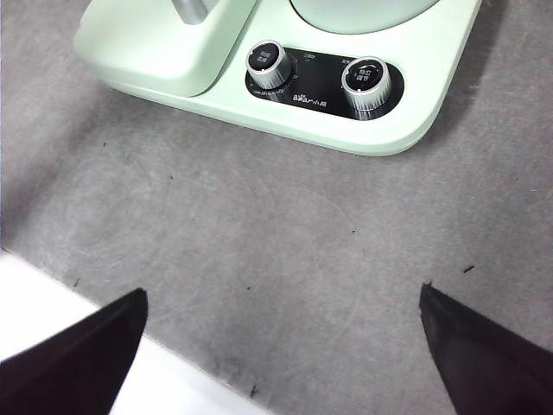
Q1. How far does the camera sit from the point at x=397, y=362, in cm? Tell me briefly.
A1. Along the camera's viewing axis, the point at x=397, y=362 is 27.8 centimeters out.

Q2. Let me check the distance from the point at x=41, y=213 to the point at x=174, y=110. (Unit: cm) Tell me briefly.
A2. Measured in 3D, the distance from the point at x=41, y=213 to the point at x=174, y=110 is 19.6 centimeters.

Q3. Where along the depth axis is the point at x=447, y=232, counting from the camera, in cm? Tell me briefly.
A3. Looking through the camera, the point at x=447, y=232 is about 29.5 centimeters away.

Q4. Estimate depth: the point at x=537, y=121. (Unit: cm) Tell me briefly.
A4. Seen from the camera, the point at x=537, y=121 lies at a depth of 29.8 centimeters.

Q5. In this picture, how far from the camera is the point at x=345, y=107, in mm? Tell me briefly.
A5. The point at x=345, y=107 sits 293 millimeters from the camera.

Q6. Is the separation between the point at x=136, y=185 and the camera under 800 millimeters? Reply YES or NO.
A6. YES

